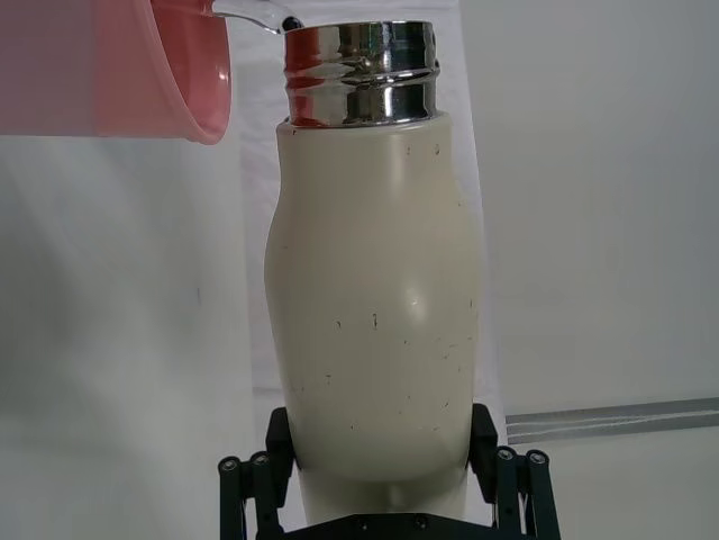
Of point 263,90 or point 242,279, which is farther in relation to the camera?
point 263,90

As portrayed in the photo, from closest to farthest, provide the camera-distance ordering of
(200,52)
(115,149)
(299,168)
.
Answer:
(299,168), (200,52), (115,149)

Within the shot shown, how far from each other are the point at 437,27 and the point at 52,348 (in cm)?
61.9

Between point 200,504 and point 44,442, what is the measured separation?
0.180 metres

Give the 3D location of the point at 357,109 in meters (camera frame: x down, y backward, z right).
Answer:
(-0.040, -0.106, -0.001)

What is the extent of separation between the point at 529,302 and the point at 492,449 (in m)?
0.677

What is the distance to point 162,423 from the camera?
0.262m

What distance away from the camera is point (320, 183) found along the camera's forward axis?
112 millimetres

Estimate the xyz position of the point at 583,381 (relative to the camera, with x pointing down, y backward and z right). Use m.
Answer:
(0.187, -0.785, 0.394)

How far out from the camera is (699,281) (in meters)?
0.766

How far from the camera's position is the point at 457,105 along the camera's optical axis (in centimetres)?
60.2

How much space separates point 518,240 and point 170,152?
24.24 inches

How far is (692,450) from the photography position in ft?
2.572

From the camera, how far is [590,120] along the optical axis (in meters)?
0.729

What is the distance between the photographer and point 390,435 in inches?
5.44

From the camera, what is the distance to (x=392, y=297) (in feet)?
0.381

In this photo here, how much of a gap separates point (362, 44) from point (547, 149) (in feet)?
2.384

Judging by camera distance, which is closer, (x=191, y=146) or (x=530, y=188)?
(x=191, y=146)

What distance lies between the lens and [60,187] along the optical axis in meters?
0.185

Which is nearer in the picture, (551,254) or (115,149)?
(115,149)

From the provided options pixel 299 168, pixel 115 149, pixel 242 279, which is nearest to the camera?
pixel 299 168

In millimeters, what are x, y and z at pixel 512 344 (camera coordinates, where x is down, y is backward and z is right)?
(122, -794, 269)

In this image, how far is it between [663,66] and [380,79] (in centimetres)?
84.1
